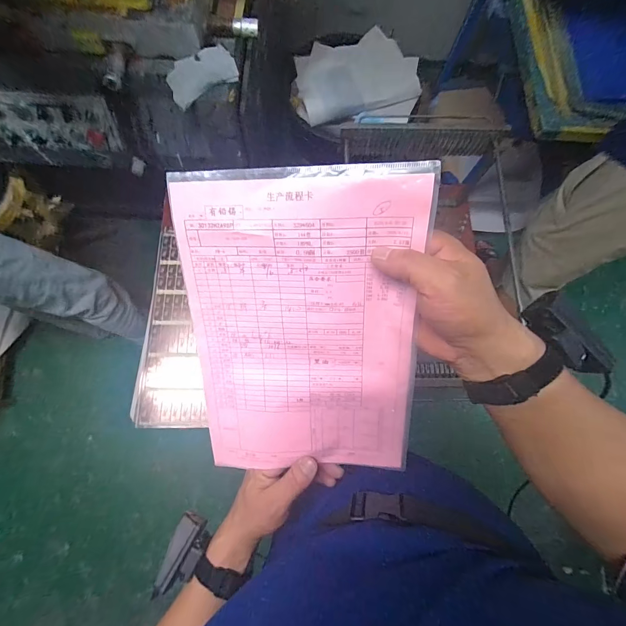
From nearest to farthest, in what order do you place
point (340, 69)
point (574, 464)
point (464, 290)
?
1. point (464, 290)
2. point (574, 464)
3. point (340, 69)

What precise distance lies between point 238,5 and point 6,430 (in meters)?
1.739

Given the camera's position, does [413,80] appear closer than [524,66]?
No

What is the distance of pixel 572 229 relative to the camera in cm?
78.5

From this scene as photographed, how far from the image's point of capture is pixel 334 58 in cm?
100.6

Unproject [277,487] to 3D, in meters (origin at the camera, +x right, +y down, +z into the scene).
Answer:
(-0.038, 0.187, 0.332)

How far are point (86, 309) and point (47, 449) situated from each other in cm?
82.3

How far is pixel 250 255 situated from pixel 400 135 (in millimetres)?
689

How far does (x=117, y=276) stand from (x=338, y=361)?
1561 millimetres

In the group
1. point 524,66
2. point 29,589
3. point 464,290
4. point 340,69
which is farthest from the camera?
point 29,589

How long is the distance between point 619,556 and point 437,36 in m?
1.999

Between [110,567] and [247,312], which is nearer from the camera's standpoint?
[247,312]

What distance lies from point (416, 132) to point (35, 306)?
3.501 feet

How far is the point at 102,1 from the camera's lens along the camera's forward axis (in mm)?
611

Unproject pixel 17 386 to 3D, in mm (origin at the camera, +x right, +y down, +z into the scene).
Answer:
(-1258, 314, 1316)

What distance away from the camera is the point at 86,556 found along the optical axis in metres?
1.220

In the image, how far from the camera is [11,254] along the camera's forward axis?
71.6 cm

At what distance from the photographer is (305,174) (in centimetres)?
23.6

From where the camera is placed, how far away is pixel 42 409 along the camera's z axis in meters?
1.324

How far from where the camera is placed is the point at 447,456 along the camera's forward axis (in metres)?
0.423

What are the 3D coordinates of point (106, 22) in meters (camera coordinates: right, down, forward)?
(-0.413, -0.581, 0.619)

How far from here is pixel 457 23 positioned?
4.658 ft

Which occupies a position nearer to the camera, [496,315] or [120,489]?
[496,315]
